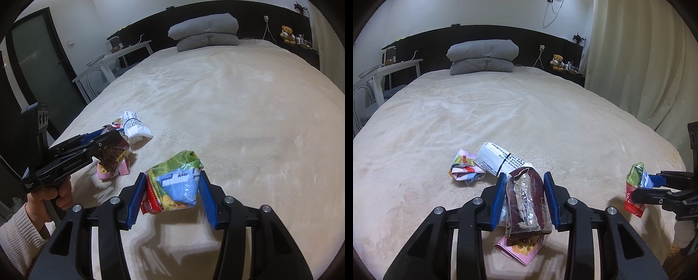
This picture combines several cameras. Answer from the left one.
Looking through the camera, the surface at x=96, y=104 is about 59.1 cm away.
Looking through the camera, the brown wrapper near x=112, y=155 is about 19.9 cm away.
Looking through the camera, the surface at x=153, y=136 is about 25.5 cm away.
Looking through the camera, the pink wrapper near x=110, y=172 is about 21.1 cm away.
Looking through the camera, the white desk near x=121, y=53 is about 100.6 cm away.
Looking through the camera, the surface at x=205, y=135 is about 21.5 cm away.
